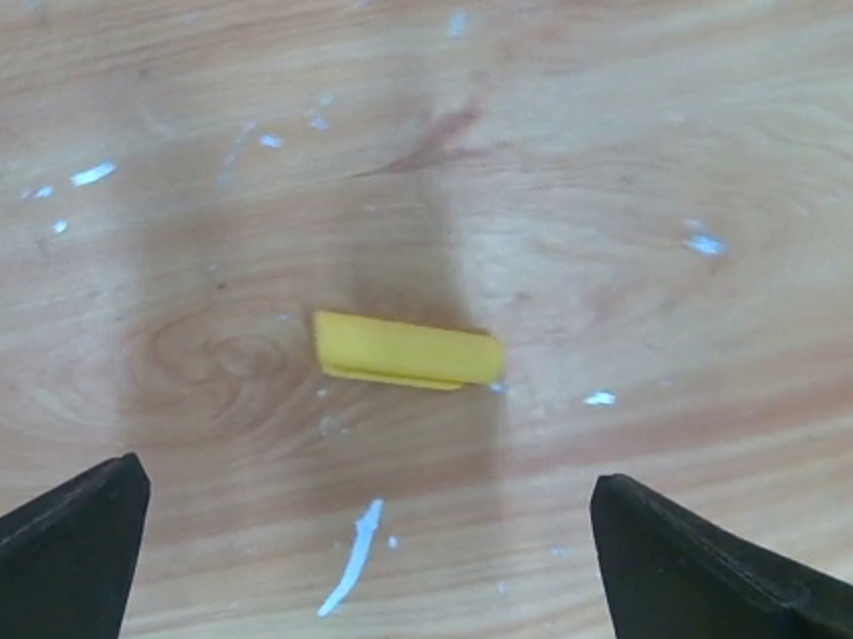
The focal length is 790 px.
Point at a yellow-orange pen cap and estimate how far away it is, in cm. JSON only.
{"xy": [372, 349], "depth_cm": 17.4}
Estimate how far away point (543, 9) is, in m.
0.164
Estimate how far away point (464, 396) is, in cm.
18.5
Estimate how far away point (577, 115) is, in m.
0.171
